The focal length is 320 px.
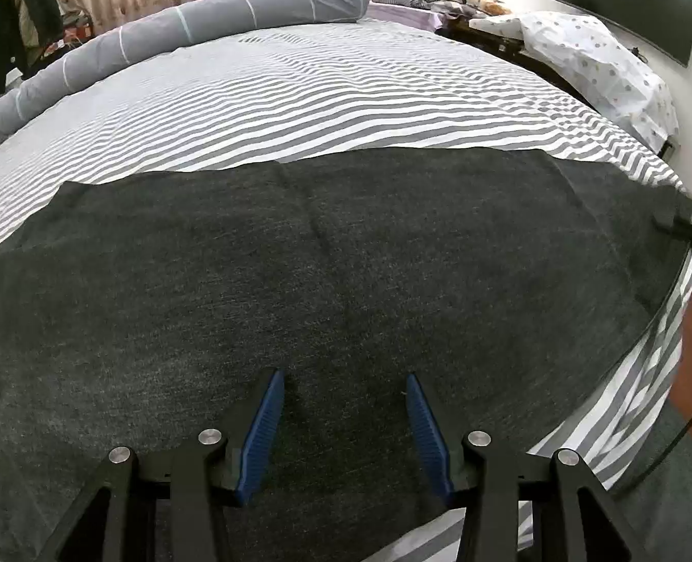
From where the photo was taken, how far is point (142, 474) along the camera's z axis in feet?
0.188

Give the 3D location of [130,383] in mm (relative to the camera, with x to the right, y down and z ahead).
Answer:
(-95, 44, 109)

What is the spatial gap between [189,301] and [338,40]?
0.644 metres

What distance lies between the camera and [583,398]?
0.115 metres

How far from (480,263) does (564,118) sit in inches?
15.39

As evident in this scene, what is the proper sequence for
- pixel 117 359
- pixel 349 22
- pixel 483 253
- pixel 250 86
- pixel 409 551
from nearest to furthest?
pixel 409 551
pixel 117 359
pixel 483 253
pixel 250 86
pixel 349 22

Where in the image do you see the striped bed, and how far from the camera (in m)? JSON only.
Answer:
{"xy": [322, 97], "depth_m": 0.273}

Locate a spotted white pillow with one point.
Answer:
(598, 61)

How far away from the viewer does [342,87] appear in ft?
0.963

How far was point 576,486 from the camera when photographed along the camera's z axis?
48 millimetres

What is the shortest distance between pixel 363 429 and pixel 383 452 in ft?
0.038

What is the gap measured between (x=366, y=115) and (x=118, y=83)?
597 millimetres

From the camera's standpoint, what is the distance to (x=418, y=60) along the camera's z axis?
42.5 centimetres

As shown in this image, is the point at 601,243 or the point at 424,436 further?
the point at 601,243

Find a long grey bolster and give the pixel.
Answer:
(161, 32)

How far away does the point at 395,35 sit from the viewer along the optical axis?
646 mm

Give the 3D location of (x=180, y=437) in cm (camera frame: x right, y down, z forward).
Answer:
(-6.5, 6.1, 9.9)

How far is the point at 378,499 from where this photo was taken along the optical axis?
9.2cm

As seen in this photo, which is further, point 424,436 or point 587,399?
point 587,399

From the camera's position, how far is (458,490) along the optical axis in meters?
0.058
